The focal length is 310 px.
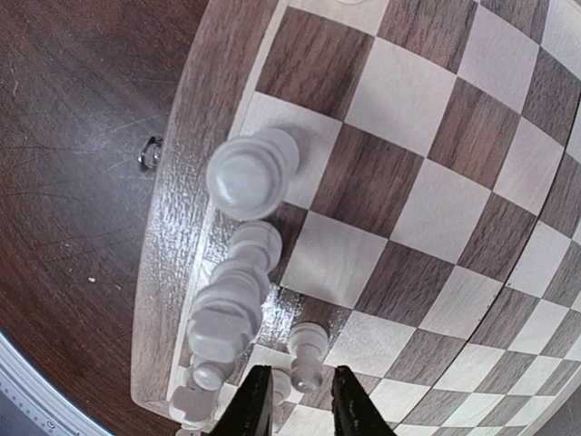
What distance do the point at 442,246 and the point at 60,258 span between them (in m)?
0.194

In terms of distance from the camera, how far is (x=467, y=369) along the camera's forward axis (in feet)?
0.396

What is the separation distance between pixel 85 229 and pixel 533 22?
0.731ft

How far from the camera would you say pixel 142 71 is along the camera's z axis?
112 mm

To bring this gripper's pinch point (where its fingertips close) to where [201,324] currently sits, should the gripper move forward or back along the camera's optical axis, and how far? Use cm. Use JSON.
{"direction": "back", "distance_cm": 3.6}

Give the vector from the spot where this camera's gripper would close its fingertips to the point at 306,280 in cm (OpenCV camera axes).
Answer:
(0.2, -3.1, 1.7)

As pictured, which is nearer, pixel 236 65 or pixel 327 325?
pixel 236 65

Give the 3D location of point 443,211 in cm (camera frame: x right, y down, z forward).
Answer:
(5.2, -0.2, 9.9)

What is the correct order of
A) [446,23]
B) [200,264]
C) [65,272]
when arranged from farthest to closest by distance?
[65,272], [200,264], [446,23]

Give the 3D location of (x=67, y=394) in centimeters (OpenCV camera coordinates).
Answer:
(-19.6, 15.4, 18.4)

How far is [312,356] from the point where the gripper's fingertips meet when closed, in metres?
0.011

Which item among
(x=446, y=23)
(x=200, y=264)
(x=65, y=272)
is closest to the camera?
(x=446, y=23)

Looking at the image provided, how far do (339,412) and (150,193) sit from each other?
115mm

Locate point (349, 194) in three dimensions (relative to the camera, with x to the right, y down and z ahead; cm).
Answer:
(1.8, -0.7, 10.0)

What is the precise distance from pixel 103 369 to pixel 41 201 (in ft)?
0.393

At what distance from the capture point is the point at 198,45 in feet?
0.287

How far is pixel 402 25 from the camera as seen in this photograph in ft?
0.270

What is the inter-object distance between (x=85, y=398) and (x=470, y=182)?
297mm

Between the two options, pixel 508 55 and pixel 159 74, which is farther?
pixel 159 74

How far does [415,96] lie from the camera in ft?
0.292

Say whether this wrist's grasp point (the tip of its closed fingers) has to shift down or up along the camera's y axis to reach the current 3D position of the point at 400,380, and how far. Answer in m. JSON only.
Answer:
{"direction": "down", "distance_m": 0.021}

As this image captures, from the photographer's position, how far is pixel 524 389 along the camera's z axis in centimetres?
12.7

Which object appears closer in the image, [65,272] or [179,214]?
[179,214]

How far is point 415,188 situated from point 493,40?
0.062m

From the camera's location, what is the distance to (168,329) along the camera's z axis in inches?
4.74

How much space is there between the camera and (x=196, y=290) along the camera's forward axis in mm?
113

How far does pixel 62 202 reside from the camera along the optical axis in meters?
0.132
